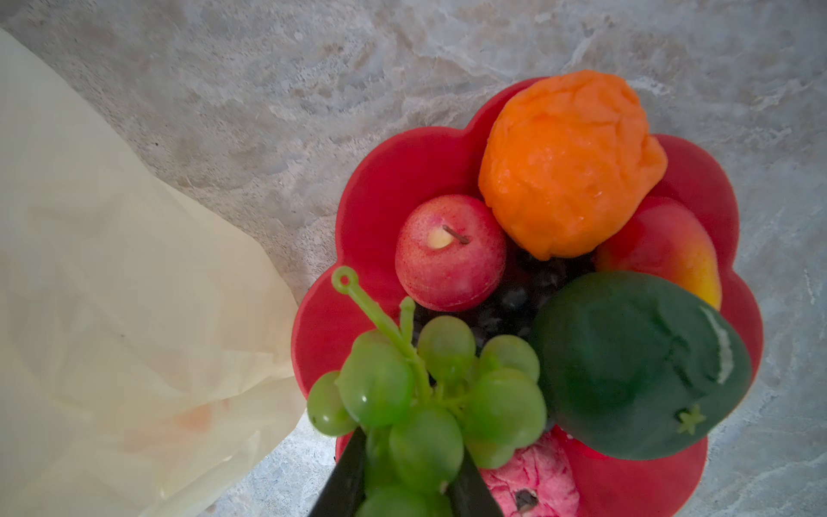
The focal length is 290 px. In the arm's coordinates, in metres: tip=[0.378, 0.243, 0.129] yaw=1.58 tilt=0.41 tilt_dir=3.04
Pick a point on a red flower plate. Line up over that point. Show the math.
Red flower plate: pixel (420, 166)
Where the gripper would land: (397, 338)
Error right in the image ≈ 0.011 m
Error up in the image ≈ 0.099 m
Image right, in the arm's axes = (cos(yaw), sin(yaw)) = (cos(1.58), sin(1.58)) = (-0.009, 1.000)
Image up, in the arm's axes = (-sin(yaw), cos(yaw)) = (-1.000, -0.009)
Move = error right · image right + error up · image up = 0.011 · (-0.009, 1.000) + 0.099 · (-1.000, -0.009) = (-0.099, 0.010) m
Target = tip + move = (0.378, 0.243) + (-0.099, 0.010) = (0.279, 0.253) m
Length of the move = √((-0.099)² + 0.010²) = 0.100 m
Lined up to begin with (within 0.02 m)? 0.100 ≥ 0.02, so no
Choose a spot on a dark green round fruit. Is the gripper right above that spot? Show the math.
Dark green round fruit: pixel (647, 369)
Where the gripper would land: (397, 338)
Error right in the image ≈ 0.084 m
Error up in the image ≈ 0.019 m, after correcting for the viewing angle (in raw pixels, the point is below the landing spot)
Image right, in the arm's axes = (cos(yaw), sin(yaw)) = (cos(1.58), sin(1.58)) = (-0.009, 1.000)
Image up, in the arm's axes = (-sin(yaw), cos(yaw)) = (-1.000, -0.009)
Move = error right · image right + error up · image up = 0.084 · (-0.009, 1.000) + 0.019 · (-1.000, -0.009) = (-0.020, 0.084) m
Target = tip + move = (0.378, 0.243) + (-0.020, 0.084) = (0.358, 0.327) m
Length of the move = √((-0.020)² + 0.084²) = 0.086 m
Lined up (within 0.02 m)? 0.086 ≥ 0.02, so no
